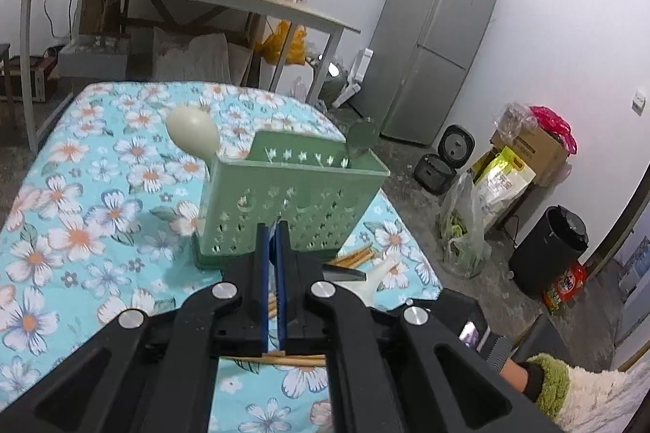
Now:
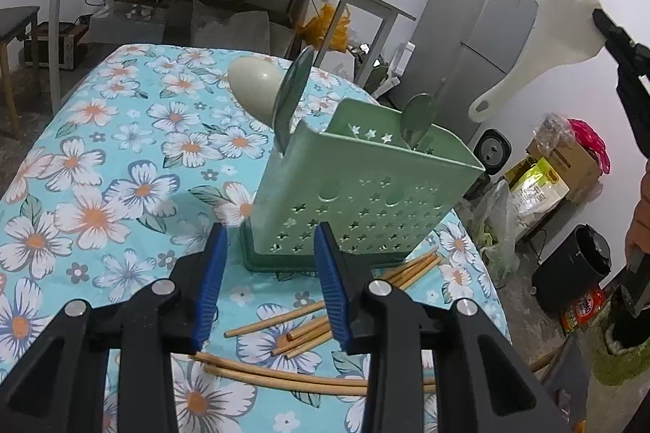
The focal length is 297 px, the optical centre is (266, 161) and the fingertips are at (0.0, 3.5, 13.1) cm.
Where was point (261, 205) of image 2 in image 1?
[201, 219]
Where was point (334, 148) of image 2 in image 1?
[242, 173]
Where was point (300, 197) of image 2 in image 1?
[224, 210]
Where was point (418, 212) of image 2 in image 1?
[333, 213]
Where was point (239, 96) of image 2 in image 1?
[174, 139]
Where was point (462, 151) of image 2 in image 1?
[372, 160]
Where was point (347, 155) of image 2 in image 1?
[255, 176]
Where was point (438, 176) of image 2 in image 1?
[339, 183]
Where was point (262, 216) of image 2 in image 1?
[202, 226]
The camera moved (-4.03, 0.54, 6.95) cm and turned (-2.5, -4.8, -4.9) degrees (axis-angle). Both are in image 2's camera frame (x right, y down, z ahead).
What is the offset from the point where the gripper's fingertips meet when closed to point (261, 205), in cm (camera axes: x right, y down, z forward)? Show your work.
Match in image 1: (201, 219)
Lens distortion: small
With the camera's turn undone = (201, 219) rotated by (2.5, 4.8, 4.9) degrees = (223, 200)
Disparity in x = 223 - 261 = -38 px
Pixels from centre = 223 - 266 = -43 px
Depth = (focal length * move right - pixels from centre * move ahead) / disparity = (297 * (-4.03) - (-43) * 6.95) / (-38) = (-1196.91 - (-298.85)) / (-38) = -898.06 / (-38) = 23.6 cm
Right of the camera = (x - centre x) * depth / focal length = (261 - 266) * 23.6 / 297 = -0.4 cm
Down from the camera = (y - centre y) * depth / focal length = (205 - 161) * 23.6 / 297 = 3.5 cm
From the fingertips = (right, down, depth) - fingertips = (-0.4, 3.5, 23.6) - (0.0, 3.5, 13.1) = (-0.4, 0.0, 10.5) cm
Is that point where the fingertips would close? no
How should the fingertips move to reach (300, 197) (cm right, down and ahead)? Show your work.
Match in image 1: (224, 210)
Lens distortion: small
With the camera's turn undone = (224, 210) rotated by (2.5, 4.8, 4.9) degrees = (246, 194)
Disparity in x = 246 - 300 = -54 px
Pixels from centre = 246 - 266 = -20 px
Depth = (focal length * move right - pixels from centre * move ahead) / disparity = (297 * (-4.03) - (-20) * 6.95) / (-54) = (-1196.91 - (-139)) / (-54) = -1057.91 / (-54) = 19.6 cm
Right of the camera = (x - centre x) * depth / focal length = (300 - 266) * 19.6 / 297 = 2.2 cm
Down from the camera = (y - centre y) * depth / focal length = (197 - 161) * 19.6 / 297 = 2.4 cm
From the fingertips = (right, down, depth) - fingertips = (2.2, 2.4, 19.6) - (0.0, 3.5, 13.1) = (2.2, -1.1, 6.5) cm
Is that point where the fingertips would close? no
